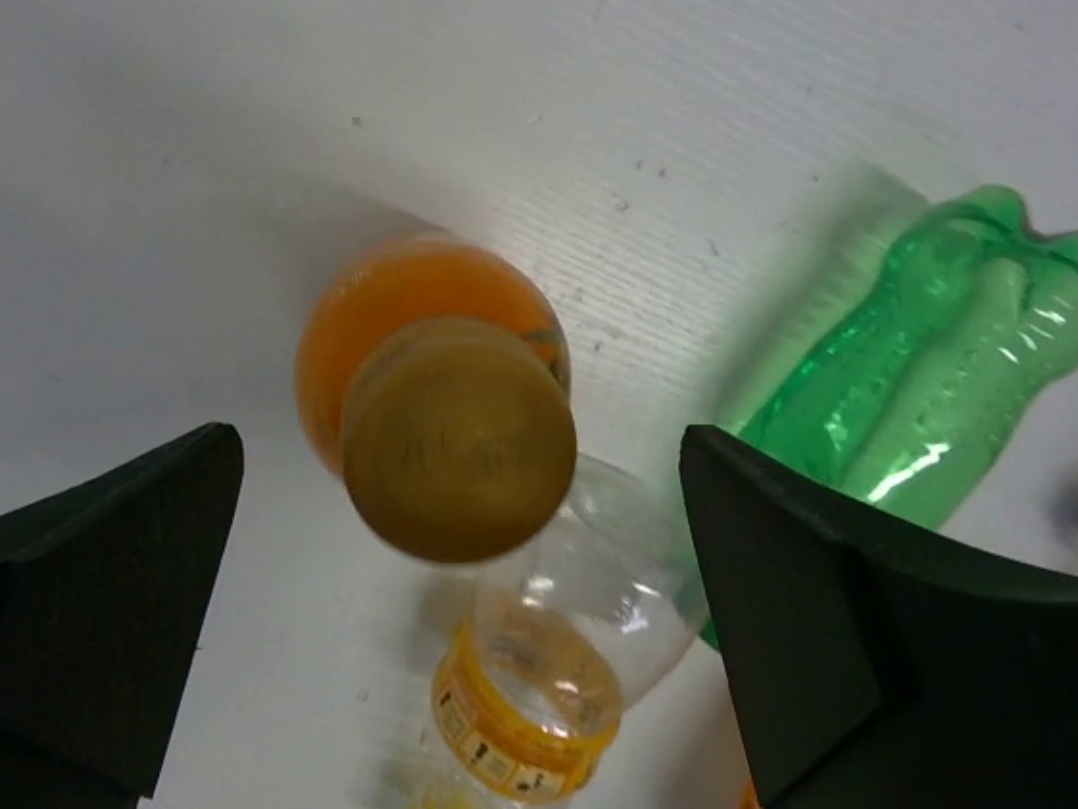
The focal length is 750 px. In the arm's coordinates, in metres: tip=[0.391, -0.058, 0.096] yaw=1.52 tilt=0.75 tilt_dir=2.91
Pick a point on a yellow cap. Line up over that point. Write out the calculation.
Yellow cap: at (458, 433)
Where the gripper would land: (457, 440)
Error right in the image ≈ -0.005 m
Error up in the image ≈ 0.010 m
Image right, in the arm's axes = (cos(yaw), sin(yaw)) = (cos(1.52), sin(1.52)) = (0.051, 0.999)
Image up, in the arm's axes = (-sin(yaw), cos(yaw)) = (-0.999, 0.051)
Move = error right · image right + error up · image up = -0.005 · (0.051, 0.999) + 0.010 · (-0.999, 0.051) = (-0.010, -0.004) m
Target = tip + move = (0.391, -0.058) + (-0.010, -0.004) = (0.381, -0.062) m
Distance to move = √((-0.010)² + (-0.004)²) = 0.011 m
Lined up already (within 0.02 m)? 0.011 < 0.02, so yes
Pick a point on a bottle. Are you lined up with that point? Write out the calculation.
Bottle: at (583, 617)
Where the gripper would land: (457, 440)
Error right in the image ≈ 0.055 m
Error up in the image ≈ -0.092 m
Image right, in the arm's axes = (cos(yaw), sin(yaw)) = (cos(1.52), sin(1.52)) = (0.051, 0.999)
Image up, in the arm's axes = (-sin(yaw), cos(yaw)) = (-0.999, 0.051)
Move = error right · image right + error up · image up = 0.055 · (0.051, 0.999) + (-0.092) · (-0.999, 0.051) = (0.095, 0.050) m
Target = tip + move = (0.391, -0.058) + (0.095, 0.050) = (0.486, -0.008) m
Distance to move = √(0.095² + 0.050²) = 0.107 m
Lined up (within 0.02 m)? 0.107 ≥ 0.02, so no
